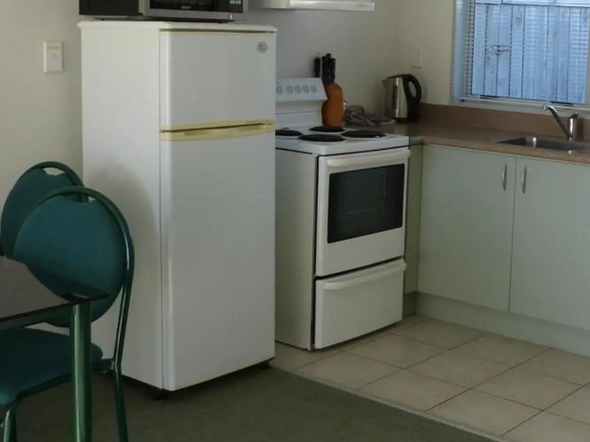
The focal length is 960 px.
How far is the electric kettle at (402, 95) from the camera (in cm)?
510.5
